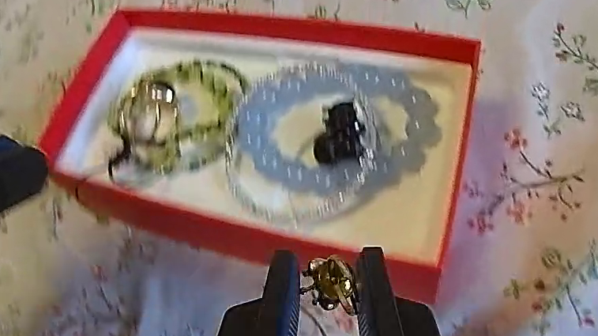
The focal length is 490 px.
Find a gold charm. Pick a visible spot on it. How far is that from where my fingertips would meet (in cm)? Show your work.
Where the fingertips would meet: pixel (332, 273), depth ≈ 12.9 cm
Gold charm: pixel (329, 277), depth ≈ 12.2 cm
Ahead = object depth - fingertip depth = 12.2 - 12.9 = -0.7 cm
Right of the fingertips ≈ -0.1 cm
Down from the fingertips ≈ -0.1 cm
Straight-line distance = √(ahead² + right² + down²) = √((-0.7)² + (-0.1)² + (-0.1)²) = 0.7 cm
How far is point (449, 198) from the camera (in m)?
0.165
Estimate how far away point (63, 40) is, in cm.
30.7
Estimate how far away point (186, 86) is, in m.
0.216
